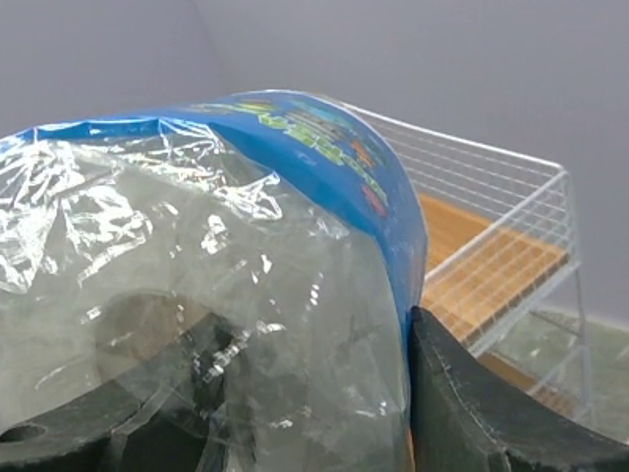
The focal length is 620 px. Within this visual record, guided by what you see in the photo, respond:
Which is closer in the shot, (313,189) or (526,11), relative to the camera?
(313,189)

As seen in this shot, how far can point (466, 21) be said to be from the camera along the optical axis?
0.73 meters

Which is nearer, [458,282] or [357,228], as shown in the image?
[357,228]

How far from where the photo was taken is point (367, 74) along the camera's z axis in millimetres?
884

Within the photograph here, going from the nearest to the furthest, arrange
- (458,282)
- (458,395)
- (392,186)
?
(458,395) → (392,186) → (458,282)

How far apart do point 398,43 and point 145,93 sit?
16.42 inches

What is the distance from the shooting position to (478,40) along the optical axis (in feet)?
2.41

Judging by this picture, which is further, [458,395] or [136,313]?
[136,313]

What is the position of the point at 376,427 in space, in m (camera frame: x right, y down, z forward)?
(0.012, 0.035, 0.113)

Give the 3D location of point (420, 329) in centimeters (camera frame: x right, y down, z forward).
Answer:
(2.1, 1.9, 12.3)

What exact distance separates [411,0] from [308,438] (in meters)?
0.73

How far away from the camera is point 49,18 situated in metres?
0.88

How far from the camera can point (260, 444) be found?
11.1 centimetres

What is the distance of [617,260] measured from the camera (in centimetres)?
81.5

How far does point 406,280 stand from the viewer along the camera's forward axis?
13.4 centimetres

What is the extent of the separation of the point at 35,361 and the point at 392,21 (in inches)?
29.96

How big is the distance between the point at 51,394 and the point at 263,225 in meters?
0.05

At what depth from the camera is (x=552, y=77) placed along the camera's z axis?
70.3cm

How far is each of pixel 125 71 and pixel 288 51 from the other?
25.2 cm

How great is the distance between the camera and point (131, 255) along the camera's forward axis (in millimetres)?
110

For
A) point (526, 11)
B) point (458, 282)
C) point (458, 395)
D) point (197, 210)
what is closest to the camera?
point (458, 395)

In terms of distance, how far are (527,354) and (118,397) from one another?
0.88 metres

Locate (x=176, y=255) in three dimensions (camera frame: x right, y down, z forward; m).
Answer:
(-0.024, 0.003, 0.110)
